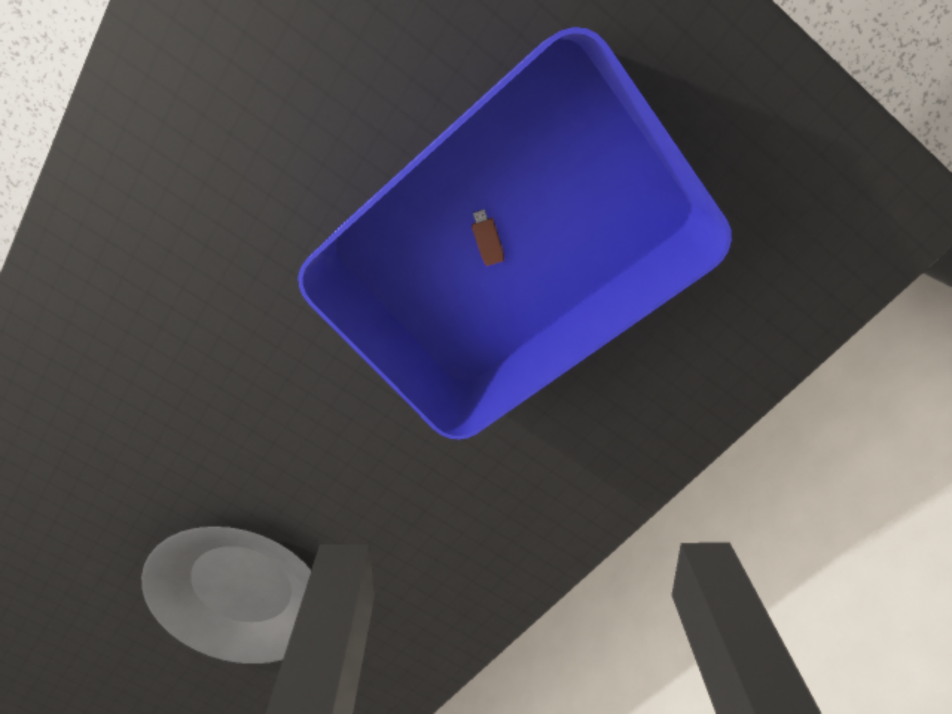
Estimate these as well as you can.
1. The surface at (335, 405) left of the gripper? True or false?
true
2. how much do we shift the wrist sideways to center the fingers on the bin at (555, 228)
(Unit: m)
Compared with the fingertips, the bin at (555, 228) sits off to the side by 0.043 m right.
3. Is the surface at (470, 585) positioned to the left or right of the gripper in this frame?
With respect to the fingers, the surface at (470, 585) is located on the left.
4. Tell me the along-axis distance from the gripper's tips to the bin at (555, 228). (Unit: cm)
The fingertips would come level with the bin at (555, 228) after a forward move of 30.3 cm.
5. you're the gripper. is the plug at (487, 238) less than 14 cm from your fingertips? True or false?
false
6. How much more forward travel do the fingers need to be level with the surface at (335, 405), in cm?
The forward distance from the fingertips along the tool axis to the surface at (335, 405) is 31.3 cm.
